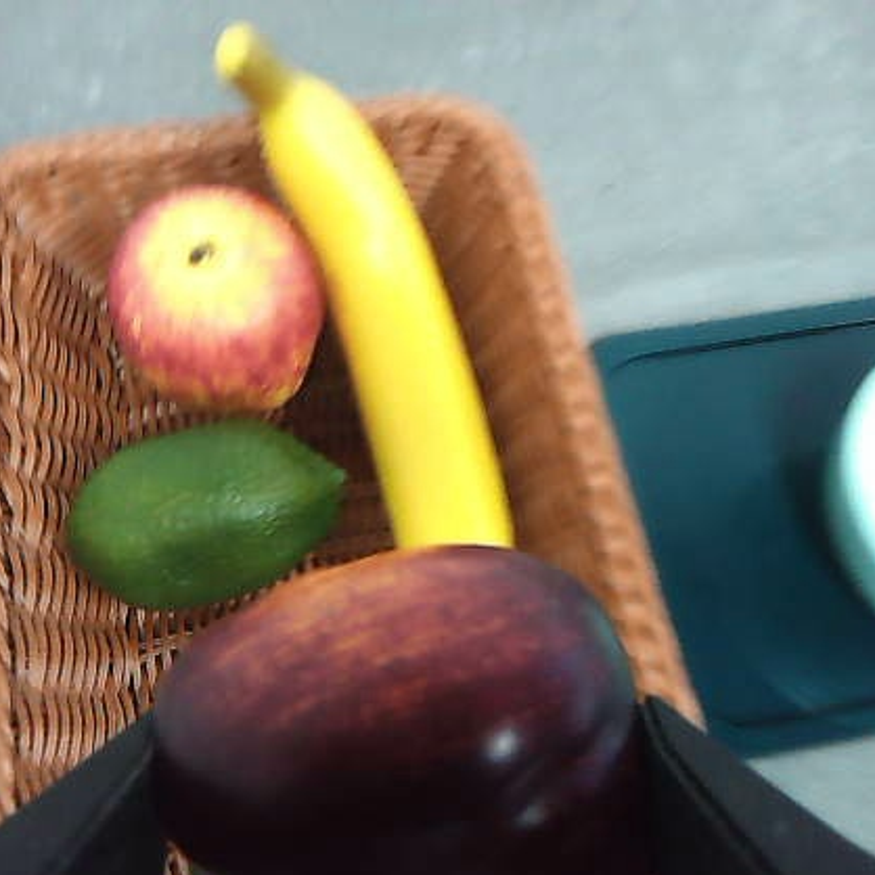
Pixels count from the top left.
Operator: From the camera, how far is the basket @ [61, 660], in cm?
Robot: About 28.7 cm from the camera.
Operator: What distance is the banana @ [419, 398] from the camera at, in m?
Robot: That's 0.309 m.
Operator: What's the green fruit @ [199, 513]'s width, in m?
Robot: That'd be about 0.053 m.
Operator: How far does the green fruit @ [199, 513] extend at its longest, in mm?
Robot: About 86 mm, I think.
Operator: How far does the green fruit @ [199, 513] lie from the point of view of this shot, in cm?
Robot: Roughly 28.1 cm from the viewpoint.
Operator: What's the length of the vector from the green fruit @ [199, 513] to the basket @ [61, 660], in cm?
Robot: Estimated: 6.2 cm.
